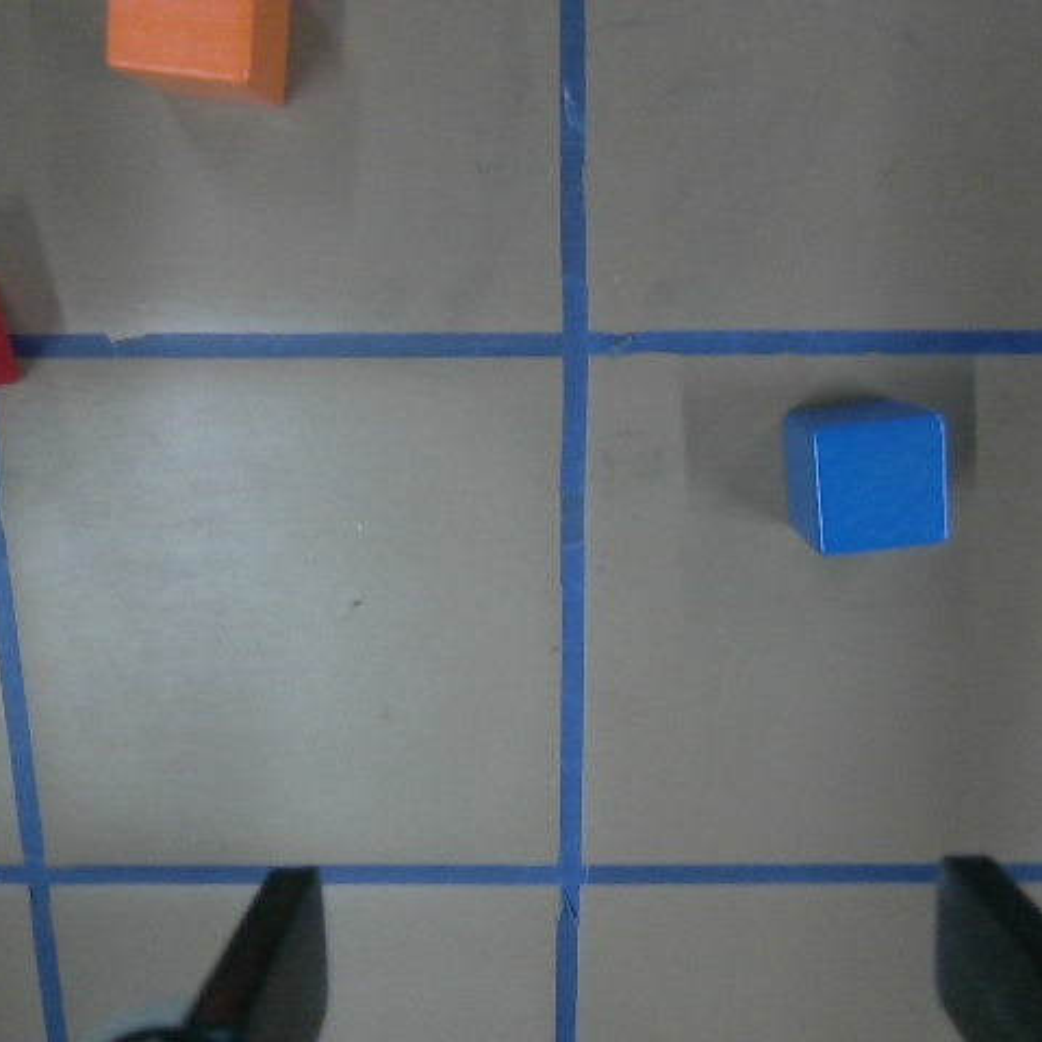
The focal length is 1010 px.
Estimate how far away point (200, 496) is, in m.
0.426
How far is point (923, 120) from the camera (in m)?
0.392
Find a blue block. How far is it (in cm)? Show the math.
Position in the image: (865, 461)
Edges: (789, 483), (947, 470)
Apparent size = √((947 − 789)² + (483 − 470)²) = 159 px
Physical size ≈ 6.0 cm
Depth = focal length × physical size ÷ apparent size = 1010 × 6.0 ÷ 159 = 38.1 cm
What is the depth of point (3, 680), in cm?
44.3
